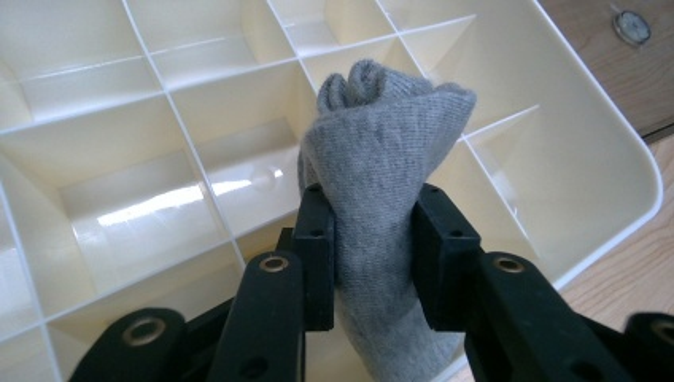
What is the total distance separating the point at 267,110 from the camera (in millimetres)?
179

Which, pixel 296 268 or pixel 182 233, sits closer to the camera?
pixel 296 268

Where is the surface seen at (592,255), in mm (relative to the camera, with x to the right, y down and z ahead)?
(91, 23, 122)

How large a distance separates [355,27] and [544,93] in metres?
0.11

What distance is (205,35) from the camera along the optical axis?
0.633 ft

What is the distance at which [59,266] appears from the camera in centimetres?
12.1

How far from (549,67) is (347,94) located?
0.14 metres

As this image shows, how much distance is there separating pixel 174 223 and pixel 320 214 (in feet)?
0.34

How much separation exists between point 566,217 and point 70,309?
214mm

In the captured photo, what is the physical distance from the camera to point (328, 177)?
0.09 metres

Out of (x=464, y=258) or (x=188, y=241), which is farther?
(x=188, y=241)

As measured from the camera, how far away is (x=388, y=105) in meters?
0.08

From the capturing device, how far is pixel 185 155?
0.17 meters

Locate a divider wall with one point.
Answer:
(199, 159)

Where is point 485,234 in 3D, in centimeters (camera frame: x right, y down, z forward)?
(7.4, 2.2, 17.3)

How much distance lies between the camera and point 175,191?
6.48 inches

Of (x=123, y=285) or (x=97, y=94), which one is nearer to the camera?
(x=123, y=285)

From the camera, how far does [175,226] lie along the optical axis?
0.16 m
